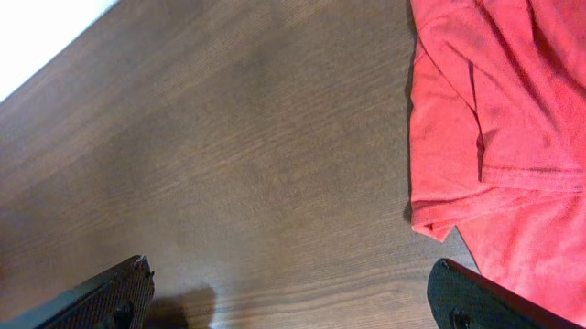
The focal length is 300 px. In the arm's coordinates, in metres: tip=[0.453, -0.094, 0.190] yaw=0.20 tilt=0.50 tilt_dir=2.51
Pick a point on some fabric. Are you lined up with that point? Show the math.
Fabric: at (497, 138)
Spot straight below the gripper: (364, 188)
Gap right in the picture ≈ 0.102 m
Gap up in the picture ≈ 0.048 m
Picture right, in the arm's axes = (cos(yaw), sin(yaw)) = (cos(0.20), sin(0.20)) = (0.980, 0.199)
Picture up, in the arm's axes = (-sin(yaw), cos(yaw)) = (-0.199, 0.980)
Move = gap right × picture right + gap up × picture up = 0.102 × (0.980, 0.199) + 0.048 × (-0.199, 0.980) = (0.090, 0.067) m
New position = tip + move = (0.453, -0.094) + (0.090, 0.067) = (0.543, -0.027) m
Length of the move = √(0.090² + 0.067²) = 0.112 m
Lined up (within 0.02 m)? 0.112 ≥ 0.02, so no
